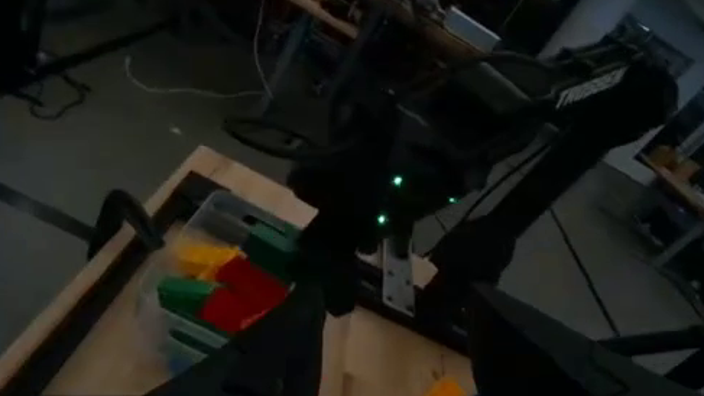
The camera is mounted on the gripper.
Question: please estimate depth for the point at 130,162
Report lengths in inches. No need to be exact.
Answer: 76 in

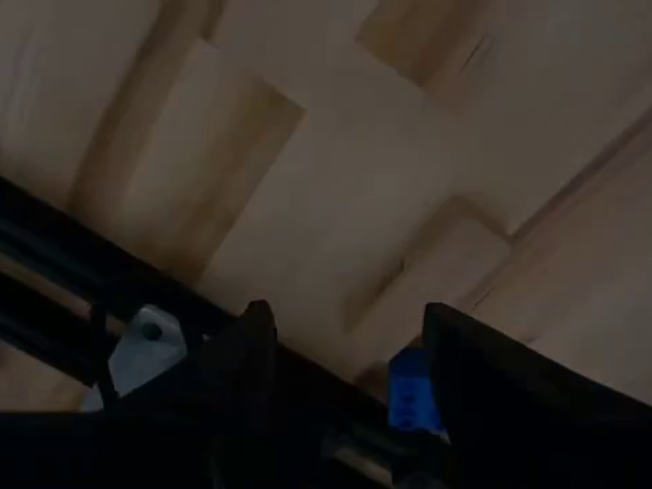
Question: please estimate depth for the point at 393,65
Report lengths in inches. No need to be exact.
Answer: 6 in

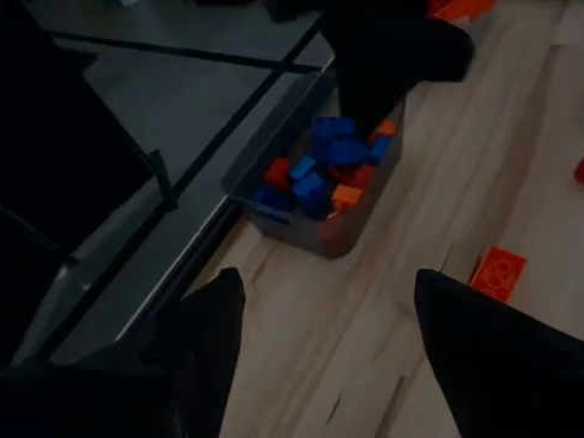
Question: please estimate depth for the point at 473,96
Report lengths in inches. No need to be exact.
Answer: 19 in

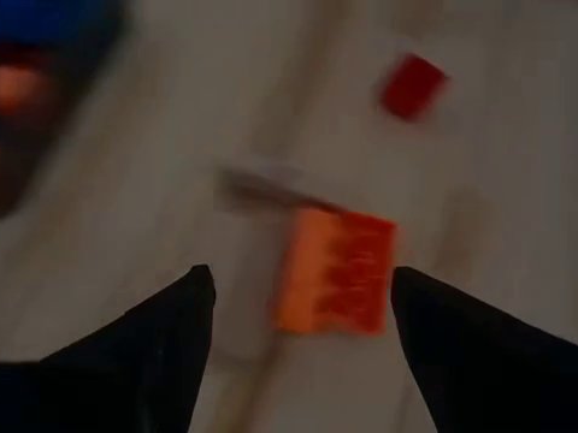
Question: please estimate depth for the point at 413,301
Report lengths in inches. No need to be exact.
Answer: 4 in

